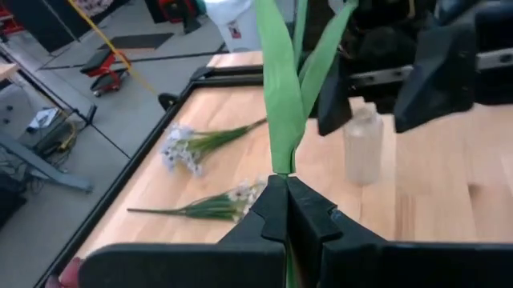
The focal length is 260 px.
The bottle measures 5.1 cm across.
